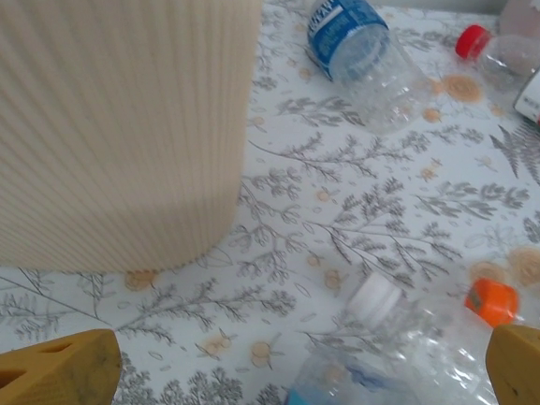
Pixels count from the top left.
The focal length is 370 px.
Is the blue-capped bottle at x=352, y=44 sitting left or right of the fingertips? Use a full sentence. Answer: Aligning the TCP with the blue-capped bottle at x=352, y=44 requires a shift to the right.
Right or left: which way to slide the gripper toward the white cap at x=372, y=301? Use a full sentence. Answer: From the hand's current position, the white cap at x=372, y=301 is to the right.
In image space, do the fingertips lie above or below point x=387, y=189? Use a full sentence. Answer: In the camera image, the fingertips are below point x=387, y=189.
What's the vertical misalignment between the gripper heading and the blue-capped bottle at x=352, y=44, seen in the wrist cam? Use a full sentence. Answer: The up/down move of the end effector in its own frame that lines it up with the blue-capped bottle at x=352, y=44 is 2.5 inches up.
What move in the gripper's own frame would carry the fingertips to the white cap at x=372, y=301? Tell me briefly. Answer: Move 1.6 inches right, 2.6 inches down and 3.9 inches forward.
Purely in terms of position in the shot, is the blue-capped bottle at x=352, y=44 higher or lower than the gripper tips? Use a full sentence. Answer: The blue-capped bottle at x=352, y=44 is higher in the shot.
